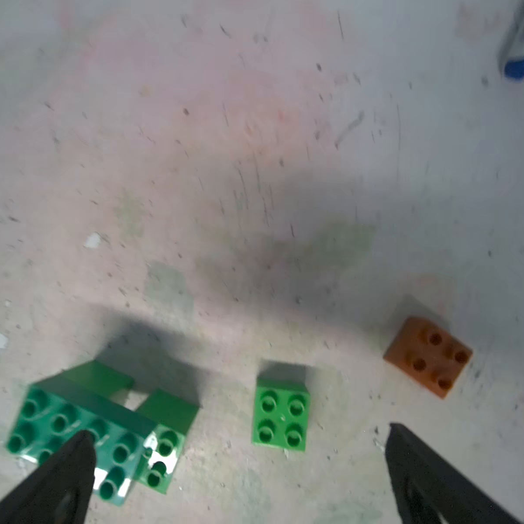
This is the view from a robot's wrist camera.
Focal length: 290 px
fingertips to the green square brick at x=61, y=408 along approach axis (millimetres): 36
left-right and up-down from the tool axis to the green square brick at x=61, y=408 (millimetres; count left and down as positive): (+84, +31)
